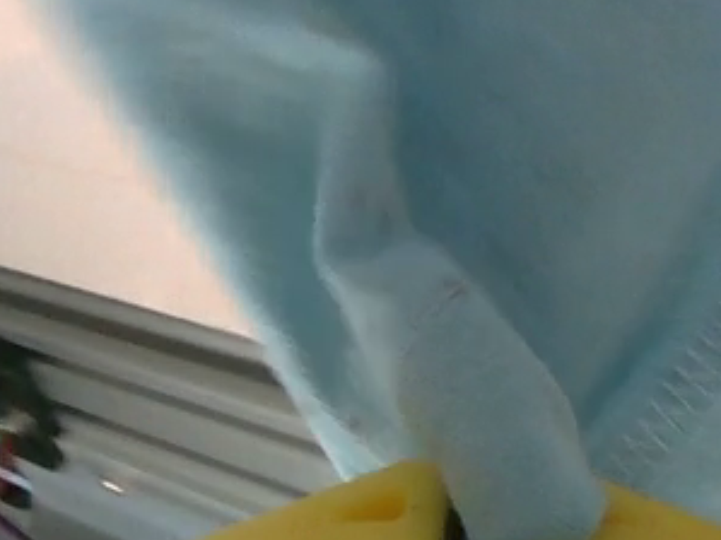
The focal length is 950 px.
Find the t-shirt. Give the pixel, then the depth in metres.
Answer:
(500, 430), 0.078 metres

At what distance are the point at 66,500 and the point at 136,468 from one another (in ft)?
0.310

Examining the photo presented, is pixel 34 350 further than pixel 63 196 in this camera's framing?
Yes

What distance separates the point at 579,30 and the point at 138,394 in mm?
272

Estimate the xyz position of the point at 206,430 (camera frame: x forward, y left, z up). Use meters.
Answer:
(0.367, 0.056, -0.058)

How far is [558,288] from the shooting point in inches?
6.65

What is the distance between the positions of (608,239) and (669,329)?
19 mm

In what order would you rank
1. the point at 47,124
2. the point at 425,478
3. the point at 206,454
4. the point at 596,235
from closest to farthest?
the point at 425,478 → the point at 596,235 → the point at 47,124 → the point at 206,454

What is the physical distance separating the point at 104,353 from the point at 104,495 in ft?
0.381

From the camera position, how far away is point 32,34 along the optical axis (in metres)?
0.279

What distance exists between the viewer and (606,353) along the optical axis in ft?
0.547

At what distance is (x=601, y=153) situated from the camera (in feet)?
0.529

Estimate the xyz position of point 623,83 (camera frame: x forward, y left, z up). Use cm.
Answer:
(15.5, -4.5, 3.2)

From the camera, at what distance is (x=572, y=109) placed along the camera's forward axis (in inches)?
6.34

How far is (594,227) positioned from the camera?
16.5 cm

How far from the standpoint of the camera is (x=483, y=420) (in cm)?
7.9

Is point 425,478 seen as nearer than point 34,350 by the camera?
Yes

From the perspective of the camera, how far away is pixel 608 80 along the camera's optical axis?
0.156m
